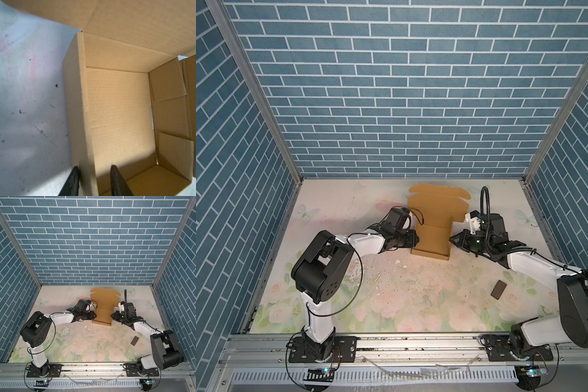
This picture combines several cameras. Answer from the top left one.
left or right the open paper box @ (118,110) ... right
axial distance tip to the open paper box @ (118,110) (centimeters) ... 8
